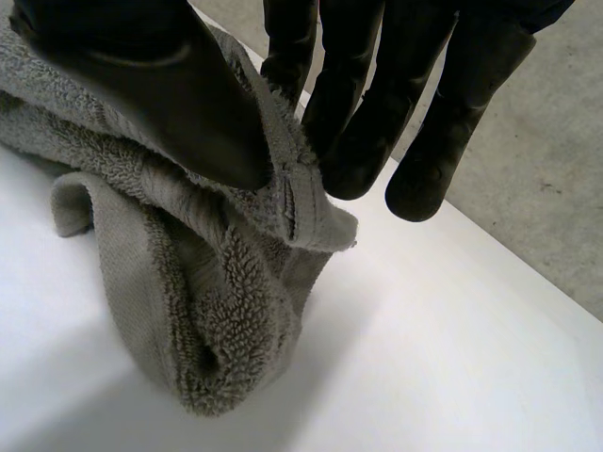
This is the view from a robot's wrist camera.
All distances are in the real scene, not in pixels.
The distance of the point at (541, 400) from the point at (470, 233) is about 29.7 centimetres.
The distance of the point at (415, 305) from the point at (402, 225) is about 14.8 centimetres.
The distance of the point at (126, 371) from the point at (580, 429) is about 31.9 centimetres.
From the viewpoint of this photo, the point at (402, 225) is 41.2 centimetres away.
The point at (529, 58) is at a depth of 52.1 centimetres.
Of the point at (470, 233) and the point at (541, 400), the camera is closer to the point at (541, 400).
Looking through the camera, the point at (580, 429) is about 27.2 centimetres away.
